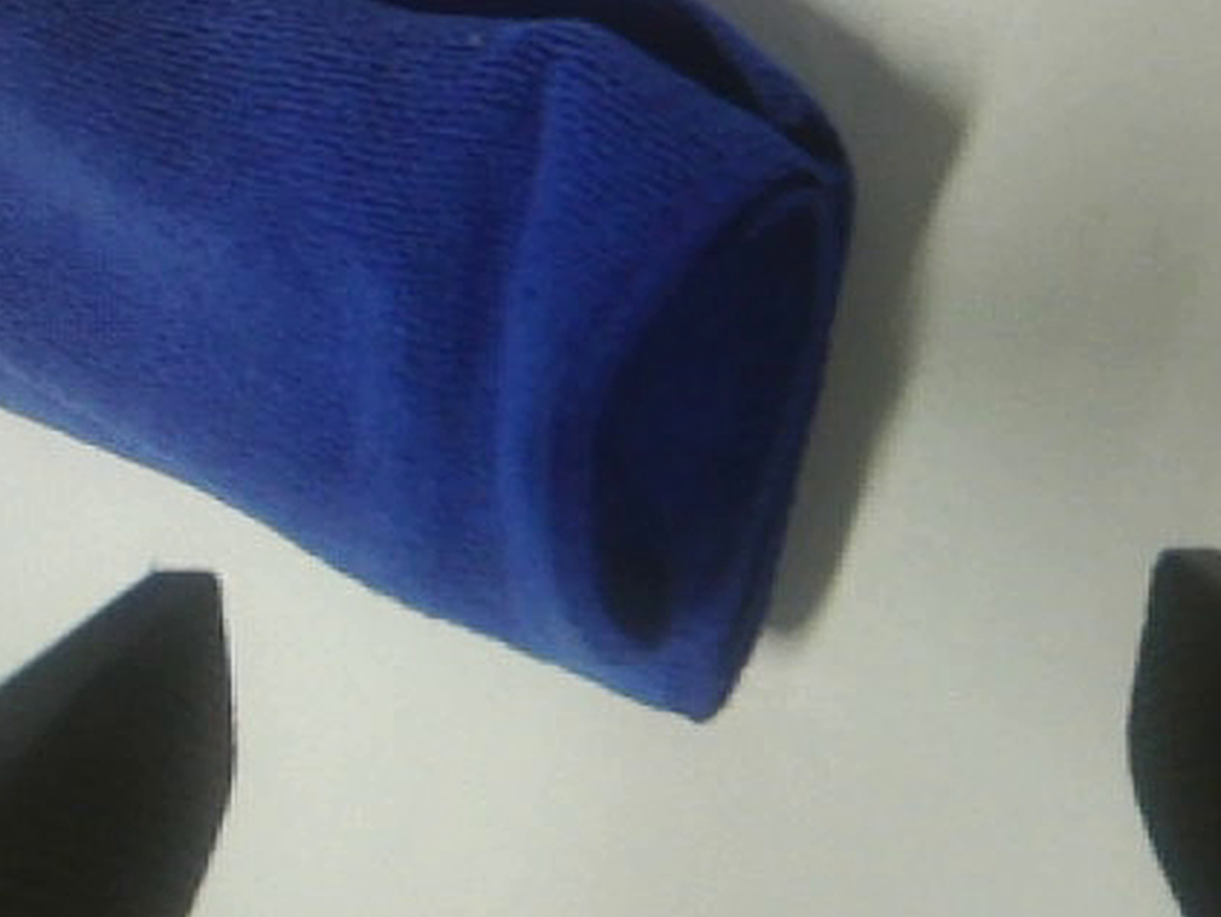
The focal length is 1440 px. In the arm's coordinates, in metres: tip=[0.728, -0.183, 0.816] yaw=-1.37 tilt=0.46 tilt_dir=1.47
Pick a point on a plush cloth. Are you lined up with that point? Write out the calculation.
Plush cloth: at (308, 180)
Going straight down, the gripper lands at: (887, 439)
Gap right in the picture ≈ -0.058 m
Gap up in the picture ≈ 0.032 m
Picture right, in the arm's axes = (cos(yaw), sin(yaw)) = (cos(-1.37), sin(-1.37)) = (0.199, -0.980)
Picture up, in the arm's axes = (-sin(yaw), cos(yaw)) = (0.980, 0.199)
Move = gap right · picture right + gap up · picture up = -0.058 · (0.199, -0.980) + 0.032 · (0.980, 0.199) = (0.020, 0.063) m
Target = tip + move = (0.728, -0.183) + (0.020, 0.063) = (0.748, -0.120) m
Length of the move = √(0.020² + 0.063²) = 0.066 m
Lined up (within 0.02 m)? 0.066 ≥ 0.02, so no
